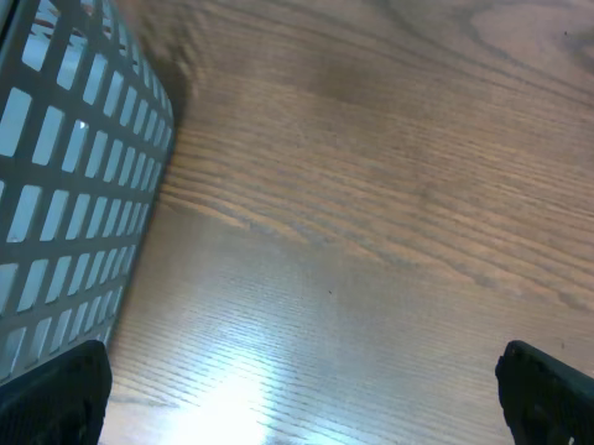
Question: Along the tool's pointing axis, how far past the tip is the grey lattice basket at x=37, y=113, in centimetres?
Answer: 10.3

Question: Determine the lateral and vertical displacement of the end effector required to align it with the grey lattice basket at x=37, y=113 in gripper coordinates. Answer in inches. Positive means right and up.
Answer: (-4.4, 1.6)

